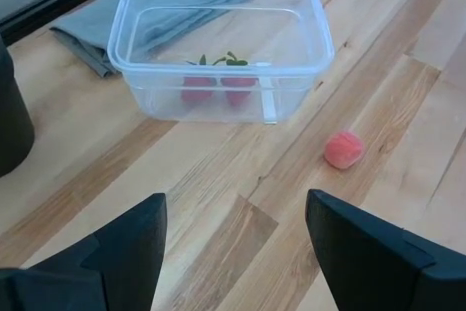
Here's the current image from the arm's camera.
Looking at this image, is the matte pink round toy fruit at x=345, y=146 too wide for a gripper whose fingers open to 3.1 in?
no

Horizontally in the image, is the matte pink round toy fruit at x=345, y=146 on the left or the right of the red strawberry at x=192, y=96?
right

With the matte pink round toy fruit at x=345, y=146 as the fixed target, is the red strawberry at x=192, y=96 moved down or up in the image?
down

